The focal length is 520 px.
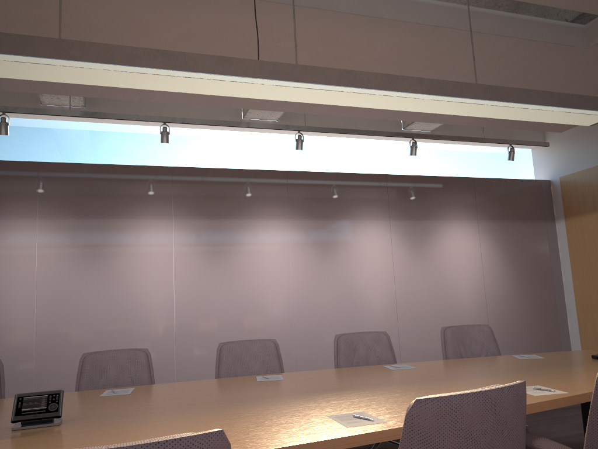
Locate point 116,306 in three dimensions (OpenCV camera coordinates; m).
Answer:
(-2.19, 0.98, 6.21)

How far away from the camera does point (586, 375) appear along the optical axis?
2858mm

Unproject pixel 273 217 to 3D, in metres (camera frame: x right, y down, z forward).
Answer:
(-0.35, -0.09, 7.03)

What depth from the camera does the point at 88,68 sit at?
2511 mm

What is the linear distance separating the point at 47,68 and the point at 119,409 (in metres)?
1.69

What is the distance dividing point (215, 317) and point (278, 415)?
4473 mm

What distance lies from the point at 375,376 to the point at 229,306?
3.73 meters

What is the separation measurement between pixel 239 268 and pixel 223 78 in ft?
14.0

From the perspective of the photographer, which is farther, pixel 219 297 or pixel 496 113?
pixel 219 297

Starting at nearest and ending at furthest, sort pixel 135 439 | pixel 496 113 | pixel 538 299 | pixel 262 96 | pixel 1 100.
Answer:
1. pixel 135 439
2. pixel 262 96
3. pixel 496 113
4. pixel 1 100
5. pixel 538 299

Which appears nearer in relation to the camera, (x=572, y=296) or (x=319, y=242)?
(x=319, y=242)

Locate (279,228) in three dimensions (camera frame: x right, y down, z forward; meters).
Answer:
(-0.27, 0.05, 7.04)

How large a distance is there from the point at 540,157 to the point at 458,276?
2.83 meters

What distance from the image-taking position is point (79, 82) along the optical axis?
2.66m

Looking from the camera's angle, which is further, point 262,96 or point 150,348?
point 150,348

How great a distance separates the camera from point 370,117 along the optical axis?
5.43m

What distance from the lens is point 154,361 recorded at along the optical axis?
6.25m

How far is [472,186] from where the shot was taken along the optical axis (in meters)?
8.19

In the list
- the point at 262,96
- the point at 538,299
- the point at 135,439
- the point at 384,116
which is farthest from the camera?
the point at 538,299

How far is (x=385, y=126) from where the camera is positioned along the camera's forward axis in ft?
25.8

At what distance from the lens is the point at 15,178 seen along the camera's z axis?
607 centimetres

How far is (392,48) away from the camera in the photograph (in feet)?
12.9

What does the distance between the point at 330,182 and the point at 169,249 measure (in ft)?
8.02
